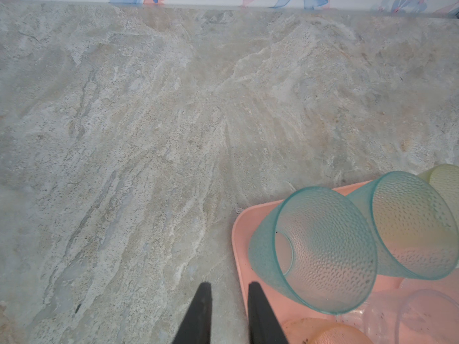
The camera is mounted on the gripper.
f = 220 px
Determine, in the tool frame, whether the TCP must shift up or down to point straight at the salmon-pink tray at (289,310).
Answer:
down
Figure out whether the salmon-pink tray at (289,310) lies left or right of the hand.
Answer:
right
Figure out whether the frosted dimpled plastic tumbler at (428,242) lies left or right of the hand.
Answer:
right
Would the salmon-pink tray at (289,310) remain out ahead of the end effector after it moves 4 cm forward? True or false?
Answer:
true
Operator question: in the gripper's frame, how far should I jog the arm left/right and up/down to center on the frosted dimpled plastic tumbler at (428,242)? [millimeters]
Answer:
right by 156, down by 42
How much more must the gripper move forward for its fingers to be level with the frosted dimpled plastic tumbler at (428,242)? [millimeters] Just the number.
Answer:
68
